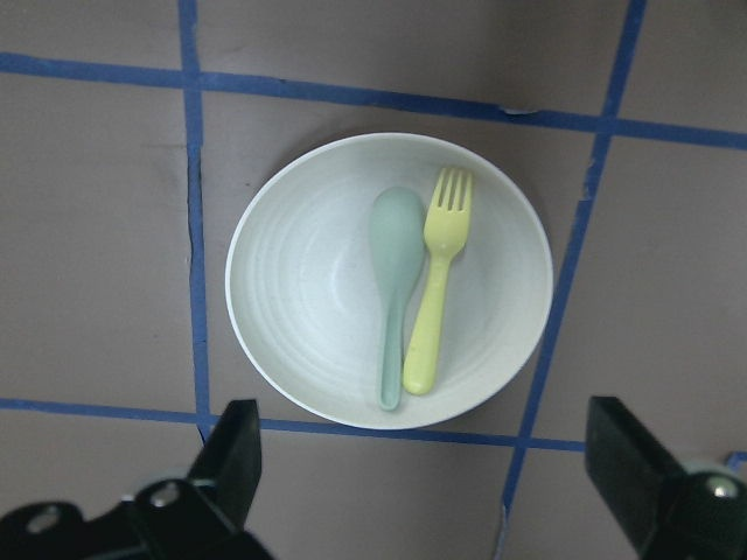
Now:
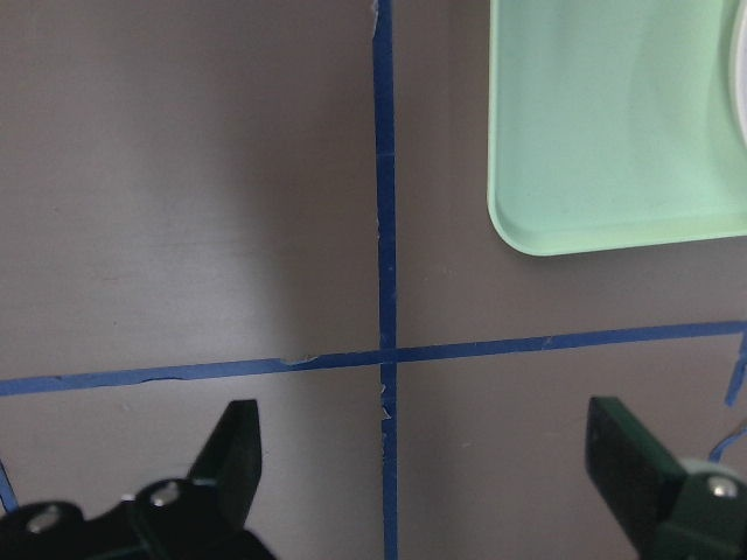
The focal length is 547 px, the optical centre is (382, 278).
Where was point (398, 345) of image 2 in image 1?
[620, 115]
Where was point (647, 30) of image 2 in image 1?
out of view
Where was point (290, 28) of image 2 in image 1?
out of view
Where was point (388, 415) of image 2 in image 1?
[587, 196]
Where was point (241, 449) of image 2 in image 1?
on the gripper
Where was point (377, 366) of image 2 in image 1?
[592, 136]
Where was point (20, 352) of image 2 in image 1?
[253, 47]
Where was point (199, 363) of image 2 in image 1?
[420, 95]
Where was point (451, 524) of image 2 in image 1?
[610, 342]
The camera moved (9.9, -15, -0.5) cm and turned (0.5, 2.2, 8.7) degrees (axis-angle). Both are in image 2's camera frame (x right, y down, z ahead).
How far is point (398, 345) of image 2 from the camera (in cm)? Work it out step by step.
Same point in image 1: (620, 115)
Lens distortion: small
Corrected for the turn = (620, 115) rotated by (-0.5, -2.2, -8.7) degrees = (569, 91)
Parallax in y = 91 - 345 = -254 px
Pixels from centre = 91 - 278 = -187 px
Depth = (focal length × move down - pixels from centre × move ahead) / parallax = (547 × (-15) - (-187) × (-0.5)) / (-254) = (-8205 - 93.5) / (-254) = -8298.5 / (-254) = 32.7 cm
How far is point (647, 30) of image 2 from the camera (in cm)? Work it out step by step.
Same point in image 1: out of view, so can't triangulate
Depth by eye ≈ 27.1 cm
